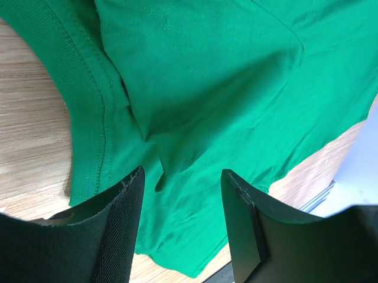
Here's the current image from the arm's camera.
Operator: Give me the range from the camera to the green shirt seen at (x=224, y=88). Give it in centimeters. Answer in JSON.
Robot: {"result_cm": 19.0}
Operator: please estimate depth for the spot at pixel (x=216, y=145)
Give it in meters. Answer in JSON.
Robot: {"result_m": 0.228}
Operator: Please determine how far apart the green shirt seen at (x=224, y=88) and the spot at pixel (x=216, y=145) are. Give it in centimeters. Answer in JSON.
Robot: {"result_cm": 6.0}
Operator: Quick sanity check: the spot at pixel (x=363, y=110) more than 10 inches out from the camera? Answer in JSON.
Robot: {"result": true}
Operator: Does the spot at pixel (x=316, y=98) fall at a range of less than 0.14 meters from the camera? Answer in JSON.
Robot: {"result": false}
